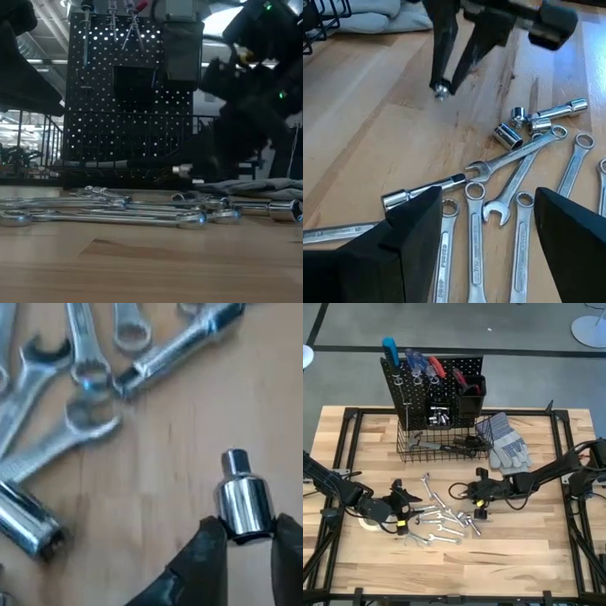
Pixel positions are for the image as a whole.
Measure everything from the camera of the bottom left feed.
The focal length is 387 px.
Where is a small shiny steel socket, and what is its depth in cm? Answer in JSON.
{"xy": [242, 505], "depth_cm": 10.0}
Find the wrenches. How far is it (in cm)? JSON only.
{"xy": [29, 370], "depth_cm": 16.1}
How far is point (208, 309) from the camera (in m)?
0.178
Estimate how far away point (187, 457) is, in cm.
15.4
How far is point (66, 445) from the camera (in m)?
0.145
